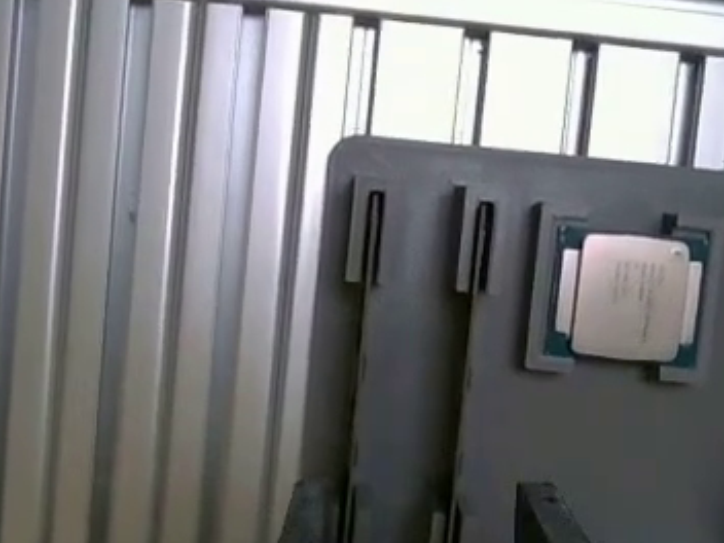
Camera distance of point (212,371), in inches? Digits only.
11.6
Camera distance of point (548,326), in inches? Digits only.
11.0
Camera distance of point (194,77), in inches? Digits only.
11.4
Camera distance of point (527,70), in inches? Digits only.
11.5
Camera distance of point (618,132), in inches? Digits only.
11.6
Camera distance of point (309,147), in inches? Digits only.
11.4
